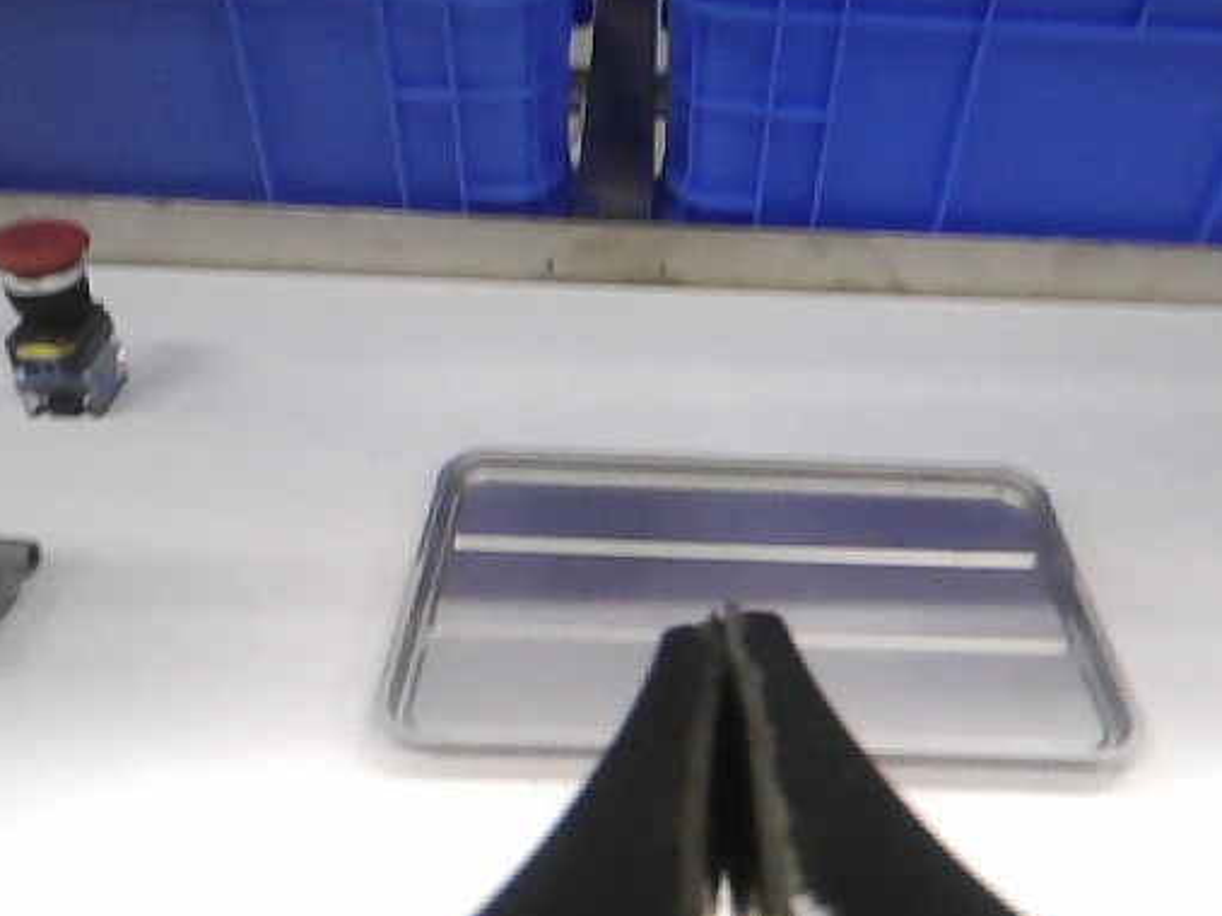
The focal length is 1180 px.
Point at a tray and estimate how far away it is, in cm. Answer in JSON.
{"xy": [543, 666], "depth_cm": 38.6}
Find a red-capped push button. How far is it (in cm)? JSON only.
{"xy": [49, 316], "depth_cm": 46.3}
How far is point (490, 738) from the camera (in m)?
0.361
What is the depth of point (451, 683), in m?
0.379
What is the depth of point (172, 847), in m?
0.329
